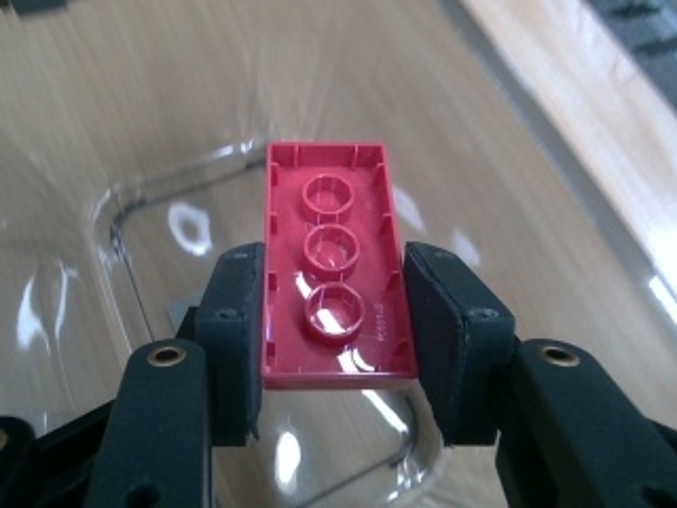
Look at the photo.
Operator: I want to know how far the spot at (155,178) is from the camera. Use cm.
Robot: 24.2
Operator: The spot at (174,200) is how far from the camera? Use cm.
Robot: 24.0
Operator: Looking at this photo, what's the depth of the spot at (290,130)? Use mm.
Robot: 270
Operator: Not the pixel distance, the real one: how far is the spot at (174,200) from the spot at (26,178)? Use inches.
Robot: 3.1
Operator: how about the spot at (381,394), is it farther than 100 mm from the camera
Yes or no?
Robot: Yes.
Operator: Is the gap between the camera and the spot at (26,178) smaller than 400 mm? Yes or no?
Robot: Yes.
